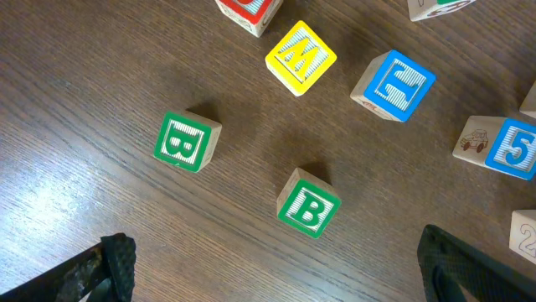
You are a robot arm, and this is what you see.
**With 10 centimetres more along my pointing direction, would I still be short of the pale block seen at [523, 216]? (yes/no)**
No

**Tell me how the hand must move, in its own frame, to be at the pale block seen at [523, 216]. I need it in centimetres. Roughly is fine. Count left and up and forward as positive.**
-18, -5, 8

